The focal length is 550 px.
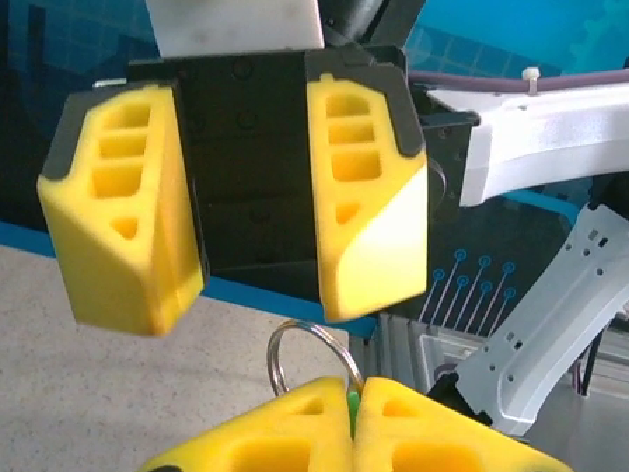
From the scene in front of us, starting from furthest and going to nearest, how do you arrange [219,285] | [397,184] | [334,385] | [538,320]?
[219,285], [538,320], [397,184], [334,385]

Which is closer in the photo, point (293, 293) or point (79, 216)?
point (79, 216)

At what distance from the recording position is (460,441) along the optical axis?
0.070 metres

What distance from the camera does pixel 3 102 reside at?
70.6 centimetres

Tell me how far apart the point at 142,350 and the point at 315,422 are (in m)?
0.592

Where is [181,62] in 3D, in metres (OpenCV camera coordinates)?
(-0.037, -0.049, 0.152)

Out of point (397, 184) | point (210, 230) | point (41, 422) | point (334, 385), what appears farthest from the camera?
point (41, 422)

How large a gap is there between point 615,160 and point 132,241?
317 mm

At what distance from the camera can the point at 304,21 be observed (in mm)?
157

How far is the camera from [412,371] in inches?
27.92

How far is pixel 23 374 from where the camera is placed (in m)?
0.559

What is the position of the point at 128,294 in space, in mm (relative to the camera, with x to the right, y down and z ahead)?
(-34, 11, 102)

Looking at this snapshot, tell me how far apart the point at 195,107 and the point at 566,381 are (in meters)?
0.778

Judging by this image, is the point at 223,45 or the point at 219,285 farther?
the point at 219,285

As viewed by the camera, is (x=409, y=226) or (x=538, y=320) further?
(x=538, y=320)

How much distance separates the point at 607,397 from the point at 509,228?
0.947 feet

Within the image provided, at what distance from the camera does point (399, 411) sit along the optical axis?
0.263 ft

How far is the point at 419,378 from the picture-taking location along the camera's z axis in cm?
69.8

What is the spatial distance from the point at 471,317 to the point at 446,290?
6.4cm

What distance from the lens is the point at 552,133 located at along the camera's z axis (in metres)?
0.300

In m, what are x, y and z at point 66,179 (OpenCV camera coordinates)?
(-0.050, -0.011, 0.112)

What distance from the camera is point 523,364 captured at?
0.425m

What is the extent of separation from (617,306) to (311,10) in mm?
361
